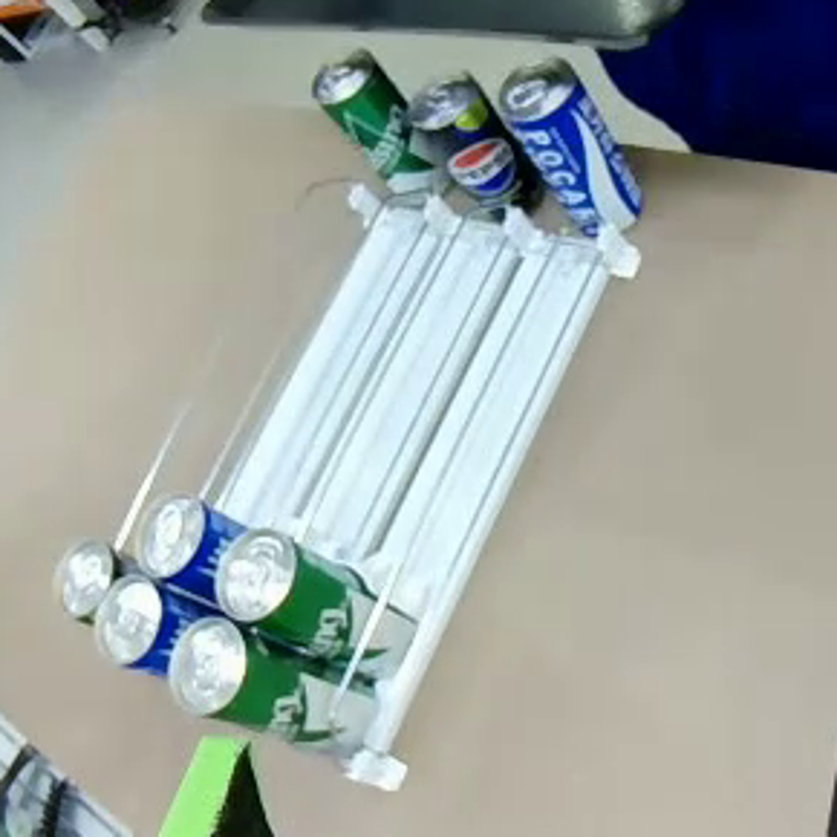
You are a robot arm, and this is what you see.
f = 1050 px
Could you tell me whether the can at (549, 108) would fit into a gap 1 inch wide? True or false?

False

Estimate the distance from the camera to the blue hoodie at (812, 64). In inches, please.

Around 31.1 inches

